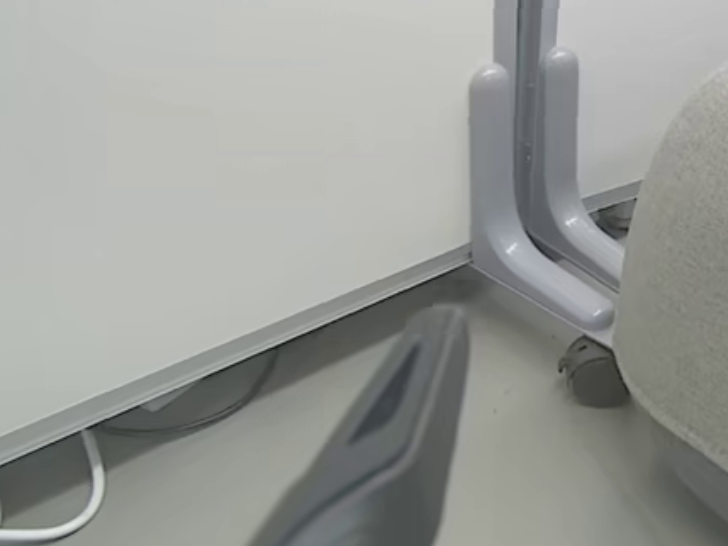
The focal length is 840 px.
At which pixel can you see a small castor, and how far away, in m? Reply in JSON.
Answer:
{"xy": [589, 372], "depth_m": 0.667}

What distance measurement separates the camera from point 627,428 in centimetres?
65.3

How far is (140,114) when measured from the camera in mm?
562

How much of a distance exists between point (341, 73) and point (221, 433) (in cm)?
29.4

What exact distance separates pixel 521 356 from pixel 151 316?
29.7 cm

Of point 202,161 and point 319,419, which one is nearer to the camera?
point 202,161

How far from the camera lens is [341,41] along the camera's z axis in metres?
0.609

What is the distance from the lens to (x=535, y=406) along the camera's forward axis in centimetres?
68.7

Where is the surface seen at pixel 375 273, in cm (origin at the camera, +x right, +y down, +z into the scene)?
(1.1, 0.0, 72.4)

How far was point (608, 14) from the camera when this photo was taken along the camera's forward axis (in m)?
0.732

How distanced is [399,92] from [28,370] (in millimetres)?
304

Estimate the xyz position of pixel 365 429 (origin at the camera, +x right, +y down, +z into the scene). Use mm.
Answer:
(0, 16, 89)

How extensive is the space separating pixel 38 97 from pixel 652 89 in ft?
1.781

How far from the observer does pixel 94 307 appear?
60.5 cm

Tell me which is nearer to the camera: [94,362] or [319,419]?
[94,362]

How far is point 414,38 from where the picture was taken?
25.13 inches

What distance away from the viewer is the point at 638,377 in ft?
1.671
